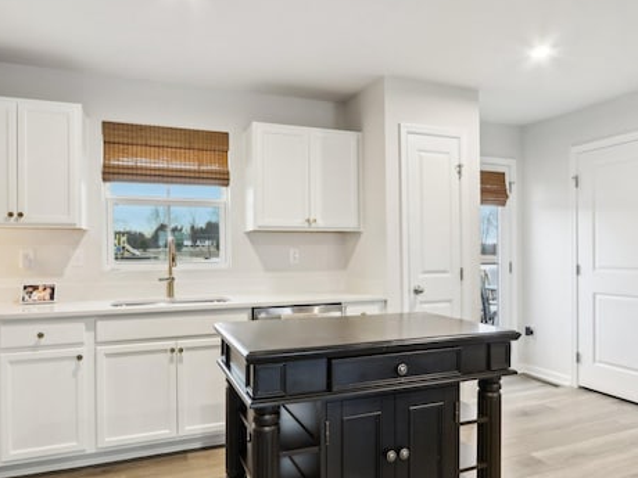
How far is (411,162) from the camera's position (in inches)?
140

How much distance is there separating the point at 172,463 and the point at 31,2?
2.64 metres

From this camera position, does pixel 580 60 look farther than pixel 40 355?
Yes

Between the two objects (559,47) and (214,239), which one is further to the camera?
(214,239)

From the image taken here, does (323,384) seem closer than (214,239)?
Yes

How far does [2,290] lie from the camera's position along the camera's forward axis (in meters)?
3.10

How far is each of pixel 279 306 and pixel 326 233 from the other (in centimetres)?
105

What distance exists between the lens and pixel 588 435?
3.18 meters

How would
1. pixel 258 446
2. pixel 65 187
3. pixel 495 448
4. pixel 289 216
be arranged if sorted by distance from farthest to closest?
1. pixel 289 216
2. pixel 65 187
3. pixel 495 448
4. pixel 258 446

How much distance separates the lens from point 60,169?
9.85ft

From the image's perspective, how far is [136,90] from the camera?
3486 mm

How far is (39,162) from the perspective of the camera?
296cm

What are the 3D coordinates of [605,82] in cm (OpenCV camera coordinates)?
(221, -120, 369)

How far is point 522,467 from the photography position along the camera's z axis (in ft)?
8.86

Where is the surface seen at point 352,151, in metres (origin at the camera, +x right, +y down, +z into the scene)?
(0.27, -0.69, 3.76)

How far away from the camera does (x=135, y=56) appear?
3.09 metres

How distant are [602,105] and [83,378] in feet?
14.8

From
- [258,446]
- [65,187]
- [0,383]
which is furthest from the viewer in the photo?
[65,187]

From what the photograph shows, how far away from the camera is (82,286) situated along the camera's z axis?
329cm

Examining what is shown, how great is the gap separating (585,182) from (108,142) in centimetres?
398

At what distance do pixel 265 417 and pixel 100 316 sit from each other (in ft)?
5.53

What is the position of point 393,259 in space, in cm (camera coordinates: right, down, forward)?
(55, 16, 347)

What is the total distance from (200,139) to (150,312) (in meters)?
1.45
